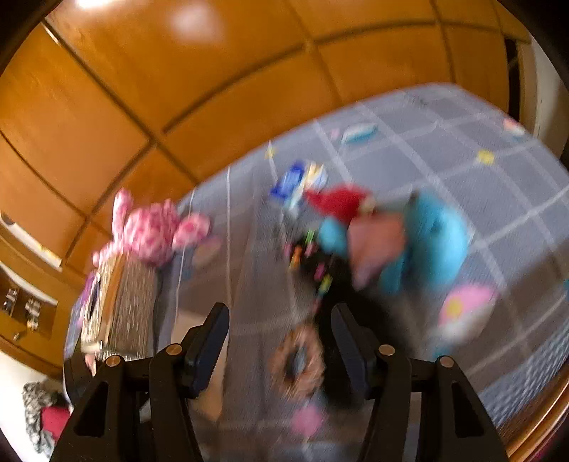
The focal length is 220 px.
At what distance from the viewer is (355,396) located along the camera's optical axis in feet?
0.46

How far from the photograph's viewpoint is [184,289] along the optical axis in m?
0.32

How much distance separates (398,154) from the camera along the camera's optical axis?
0.25 m

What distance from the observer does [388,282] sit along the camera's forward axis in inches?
6.48

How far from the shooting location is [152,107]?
328 mm

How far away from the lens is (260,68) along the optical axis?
1.040 ft

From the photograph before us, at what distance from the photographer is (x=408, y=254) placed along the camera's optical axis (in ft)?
0.50

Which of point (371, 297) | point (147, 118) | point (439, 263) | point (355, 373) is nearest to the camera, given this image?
point (355, 373)

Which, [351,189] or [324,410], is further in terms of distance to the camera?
[351,189]

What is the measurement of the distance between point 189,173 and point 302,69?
1.154ft

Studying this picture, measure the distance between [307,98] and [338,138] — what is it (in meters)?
0.14

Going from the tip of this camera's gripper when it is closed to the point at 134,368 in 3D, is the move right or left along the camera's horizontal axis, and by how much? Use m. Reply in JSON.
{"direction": "left", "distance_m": 0.059}

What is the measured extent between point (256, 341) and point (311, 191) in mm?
176

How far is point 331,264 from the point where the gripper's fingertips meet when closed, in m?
0.07

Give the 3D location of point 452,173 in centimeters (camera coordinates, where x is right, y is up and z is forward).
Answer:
(21.5, 9.3, 19.7)

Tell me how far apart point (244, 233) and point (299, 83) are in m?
0.33

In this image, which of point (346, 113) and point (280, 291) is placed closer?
point (280, 291)

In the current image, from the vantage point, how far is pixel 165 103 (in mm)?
331

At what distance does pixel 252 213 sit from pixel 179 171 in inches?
11.03

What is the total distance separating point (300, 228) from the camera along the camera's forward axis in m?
0.27

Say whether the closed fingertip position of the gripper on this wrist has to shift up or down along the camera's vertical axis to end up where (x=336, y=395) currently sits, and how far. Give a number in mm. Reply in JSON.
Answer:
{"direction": "down", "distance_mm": 88}

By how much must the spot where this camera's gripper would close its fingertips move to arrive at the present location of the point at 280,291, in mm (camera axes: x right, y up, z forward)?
(0, -12, 106)

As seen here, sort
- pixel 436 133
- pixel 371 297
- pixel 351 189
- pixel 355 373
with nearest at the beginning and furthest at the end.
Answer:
1. pixel 355 373
2. pixel 371 297
3. pixel 351 189
4. pixel 436 133

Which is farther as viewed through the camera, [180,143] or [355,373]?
[180,143]

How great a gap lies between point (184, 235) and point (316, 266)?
0.786ft

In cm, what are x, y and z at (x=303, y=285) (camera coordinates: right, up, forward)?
(2.5, -3.9, 22.6)

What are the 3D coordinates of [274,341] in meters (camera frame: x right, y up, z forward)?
(-0.005, -0.094, 0.205)
